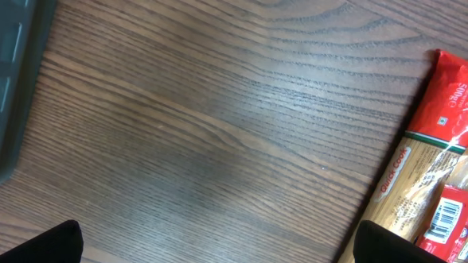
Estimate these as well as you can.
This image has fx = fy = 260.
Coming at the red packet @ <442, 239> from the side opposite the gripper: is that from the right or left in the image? Right
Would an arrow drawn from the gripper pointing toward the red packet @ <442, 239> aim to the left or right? Right
